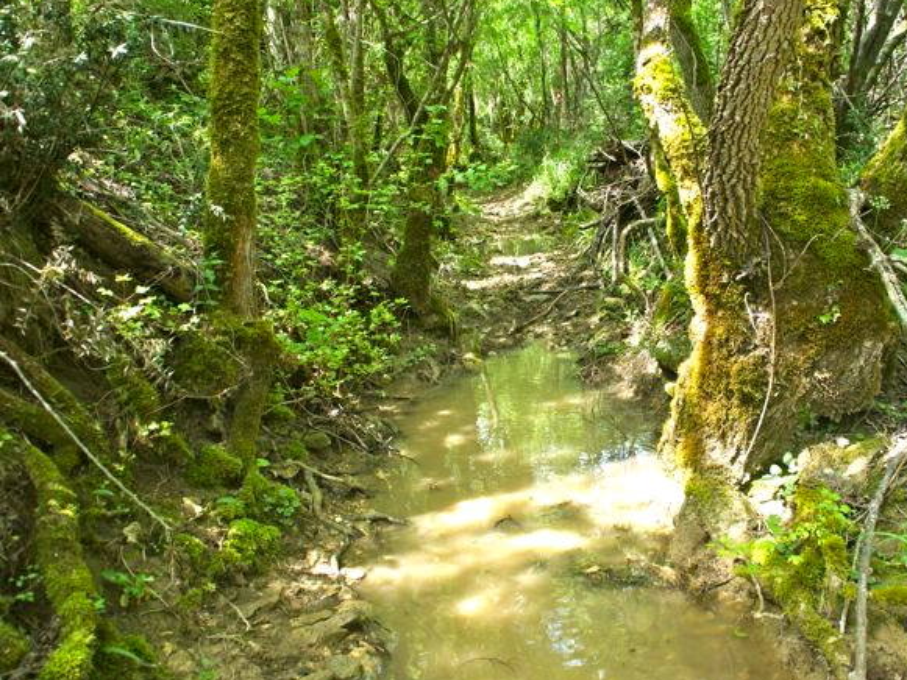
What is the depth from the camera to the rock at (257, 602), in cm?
379.5
